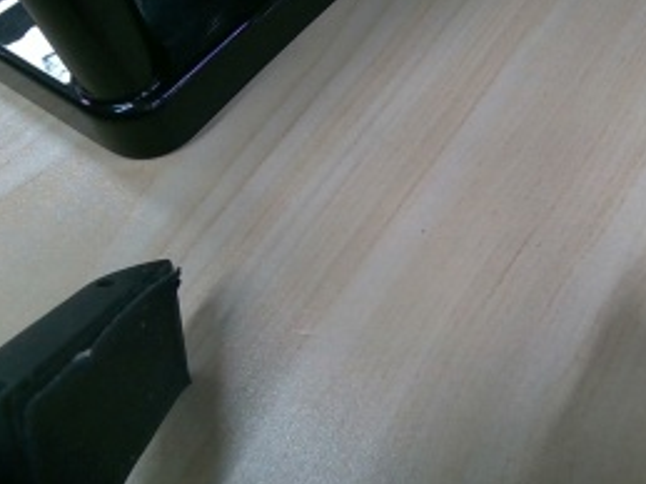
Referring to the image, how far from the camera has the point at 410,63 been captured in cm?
12.9

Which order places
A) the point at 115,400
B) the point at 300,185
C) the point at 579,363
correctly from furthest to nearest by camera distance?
the point at 300,185 > the point at 579,363 > the point at 115,400

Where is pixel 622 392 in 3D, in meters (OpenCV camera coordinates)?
(0.053, 0.027, 0.090)

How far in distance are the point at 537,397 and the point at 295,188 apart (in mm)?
63

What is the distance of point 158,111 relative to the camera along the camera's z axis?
0.377 feet

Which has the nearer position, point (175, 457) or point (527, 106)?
point (175, 457)

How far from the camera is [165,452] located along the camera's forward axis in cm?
9.5

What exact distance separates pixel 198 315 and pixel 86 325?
0.037 metres

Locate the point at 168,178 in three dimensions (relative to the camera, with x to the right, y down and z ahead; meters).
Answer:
(-0.032, -0.014, 0.120)

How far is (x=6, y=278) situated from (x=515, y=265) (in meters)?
0.099

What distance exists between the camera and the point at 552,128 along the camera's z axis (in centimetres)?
11.7

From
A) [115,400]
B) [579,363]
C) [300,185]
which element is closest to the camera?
[115,400]

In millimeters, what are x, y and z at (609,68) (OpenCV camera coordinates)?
(69, -42, 123)

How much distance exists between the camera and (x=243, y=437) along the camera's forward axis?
94 mm

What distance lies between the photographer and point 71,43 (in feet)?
0.347

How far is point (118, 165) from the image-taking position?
12.3 cm

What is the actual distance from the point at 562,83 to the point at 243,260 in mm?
84

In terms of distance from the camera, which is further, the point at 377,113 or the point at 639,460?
the point at 377,113

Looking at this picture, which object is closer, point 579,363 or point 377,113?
point 579,363

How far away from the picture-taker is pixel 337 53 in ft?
0.434

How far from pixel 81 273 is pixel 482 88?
0.311 feet

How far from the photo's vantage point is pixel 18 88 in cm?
13.2

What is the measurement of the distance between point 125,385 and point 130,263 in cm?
4.4
